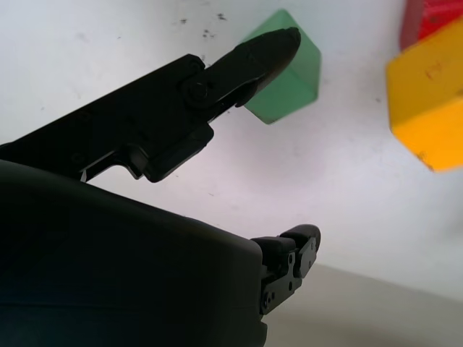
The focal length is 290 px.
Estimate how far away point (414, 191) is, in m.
0.35
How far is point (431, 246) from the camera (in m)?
0.48
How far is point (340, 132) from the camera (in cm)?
28.9
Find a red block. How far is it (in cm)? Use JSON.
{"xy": [427, 16], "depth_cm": 14.0}
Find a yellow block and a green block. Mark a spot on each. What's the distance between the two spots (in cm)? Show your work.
Yellow block: at (425, 76), depth ≈ 13.3 cm
Green block: at (293, 90), depth ≈ 18.9 cm
Offset in the image plane ≈ 5.2 cm
Depth offset = 18.9 - 13.3 = 5.6 cm
Total distance = sqrt(offset in the image plane^2 + depth offset^2) = sqrt(5.2^2 + 5.6^2) = 7.6 cm
